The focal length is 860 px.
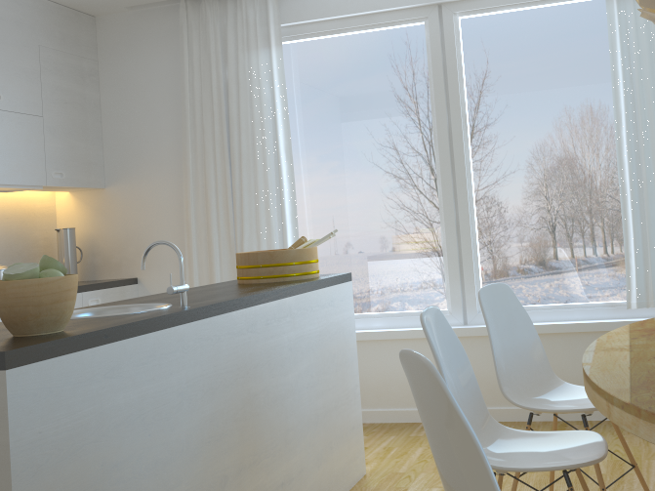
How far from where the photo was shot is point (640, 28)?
4.55 metres

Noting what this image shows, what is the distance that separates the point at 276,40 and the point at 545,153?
1787 millimetres

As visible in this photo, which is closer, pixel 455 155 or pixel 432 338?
pixel 432 338

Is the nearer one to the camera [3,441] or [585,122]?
[3,441]

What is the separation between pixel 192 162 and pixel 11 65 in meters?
1.20

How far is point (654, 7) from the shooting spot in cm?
241

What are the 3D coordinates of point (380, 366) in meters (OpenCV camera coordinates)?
(0.32, 0.72, 5.20)

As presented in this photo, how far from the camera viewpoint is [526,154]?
4.95 m

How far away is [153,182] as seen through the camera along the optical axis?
18.6 ft

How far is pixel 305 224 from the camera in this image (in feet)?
17.8

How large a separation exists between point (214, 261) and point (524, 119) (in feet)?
6.82

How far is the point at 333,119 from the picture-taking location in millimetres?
5338

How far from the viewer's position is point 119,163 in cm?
575

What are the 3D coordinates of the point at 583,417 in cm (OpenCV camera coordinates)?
(91, 61, 307)

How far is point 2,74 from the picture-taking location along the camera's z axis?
4900 millimetres

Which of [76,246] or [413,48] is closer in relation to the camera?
[413,48]

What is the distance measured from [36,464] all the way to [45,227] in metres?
4.06

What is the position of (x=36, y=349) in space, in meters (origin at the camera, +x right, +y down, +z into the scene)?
(-0.65, 0.23, 2.00)

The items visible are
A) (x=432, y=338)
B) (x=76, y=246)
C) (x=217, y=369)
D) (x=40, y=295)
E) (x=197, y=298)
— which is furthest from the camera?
(x=76, y=246)

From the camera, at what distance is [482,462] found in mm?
1586

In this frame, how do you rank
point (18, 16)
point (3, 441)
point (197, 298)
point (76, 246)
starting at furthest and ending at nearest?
point (76, 246)
point (18, 16)
point (197, 298)
point (3, 441)

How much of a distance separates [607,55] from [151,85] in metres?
2.87

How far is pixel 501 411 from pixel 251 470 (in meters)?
2.34
